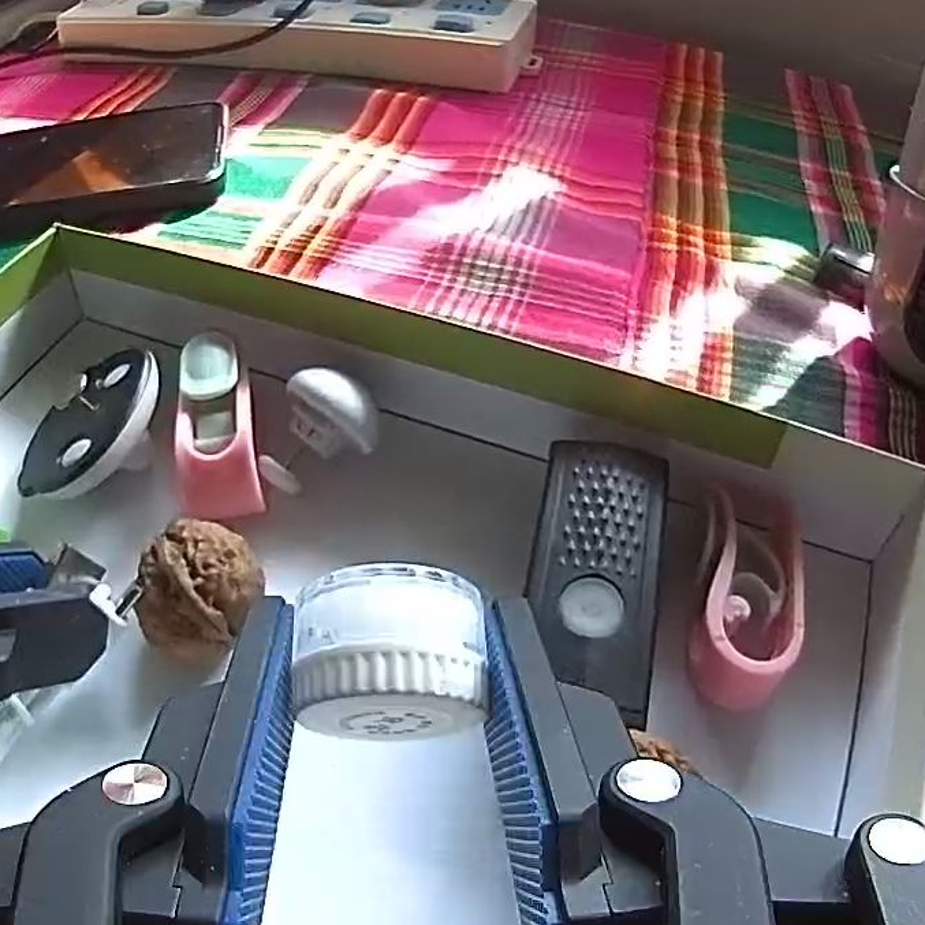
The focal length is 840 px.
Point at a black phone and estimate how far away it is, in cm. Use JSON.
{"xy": [130, 170], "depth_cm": 29.9}
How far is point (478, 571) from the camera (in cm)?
18.5
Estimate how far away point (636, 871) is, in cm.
7.0
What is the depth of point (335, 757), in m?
0.156
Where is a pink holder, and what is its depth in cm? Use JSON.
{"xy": [745, 638], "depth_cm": 15.6}
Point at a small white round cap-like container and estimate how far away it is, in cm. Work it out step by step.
Pixel: (388, 638)
Edge pixels: (293, 651), (485, 651)
Size in pixels = 485 - 293 = 192 px
Physical size: about 2.5 cm
Depth = focal length * physical size / size in pixels = 840 * 2.5 / 192 = 10.9 cm
